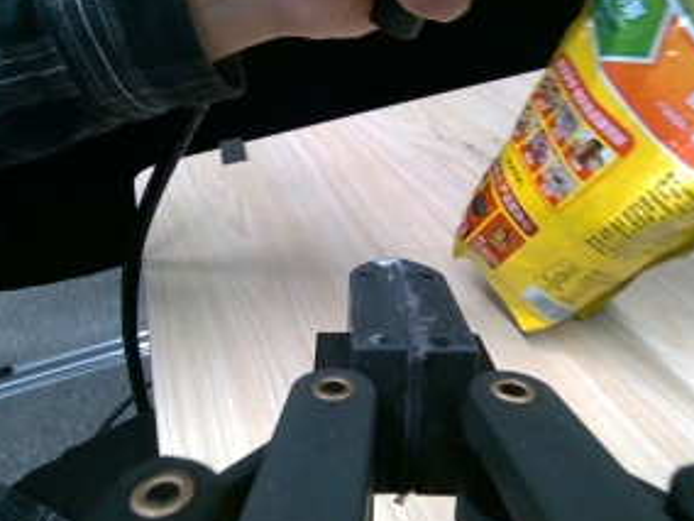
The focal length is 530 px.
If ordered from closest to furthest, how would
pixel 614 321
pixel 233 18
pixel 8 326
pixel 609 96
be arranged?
pixel 609 96
pixel 233 18
pixel 614 321
pixel 8 326

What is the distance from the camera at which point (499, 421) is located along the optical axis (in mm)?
66

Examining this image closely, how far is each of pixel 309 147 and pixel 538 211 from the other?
10.69 inches

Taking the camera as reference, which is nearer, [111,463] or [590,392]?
[590,392]

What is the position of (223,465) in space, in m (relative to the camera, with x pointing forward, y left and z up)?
(0.218, 0.051, -0.085)

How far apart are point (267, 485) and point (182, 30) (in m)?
0.20

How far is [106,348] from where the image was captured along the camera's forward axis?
119.4cm

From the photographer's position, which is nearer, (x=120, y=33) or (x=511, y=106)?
(x=120, y=33)

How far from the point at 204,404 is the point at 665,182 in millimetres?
207

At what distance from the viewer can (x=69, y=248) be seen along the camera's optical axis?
1.10 metres

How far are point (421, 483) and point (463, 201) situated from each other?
0.975 ft

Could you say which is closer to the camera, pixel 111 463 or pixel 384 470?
pixel 384 470

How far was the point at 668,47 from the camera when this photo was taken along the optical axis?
16.6cm

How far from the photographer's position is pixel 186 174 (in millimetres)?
440

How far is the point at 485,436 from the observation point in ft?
0.22

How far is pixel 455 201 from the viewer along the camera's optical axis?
363 millimetres

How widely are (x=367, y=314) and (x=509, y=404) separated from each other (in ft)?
0.09

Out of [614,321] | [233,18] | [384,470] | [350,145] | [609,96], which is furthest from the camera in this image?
[350,145]

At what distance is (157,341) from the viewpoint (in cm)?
28.3

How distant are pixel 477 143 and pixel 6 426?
42.76 inches

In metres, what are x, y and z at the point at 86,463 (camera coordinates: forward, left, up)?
(0.310, 0.154, -0.120)

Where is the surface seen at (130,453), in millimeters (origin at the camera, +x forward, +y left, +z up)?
(314, 129, -116)

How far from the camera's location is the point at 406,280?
4.15 inches
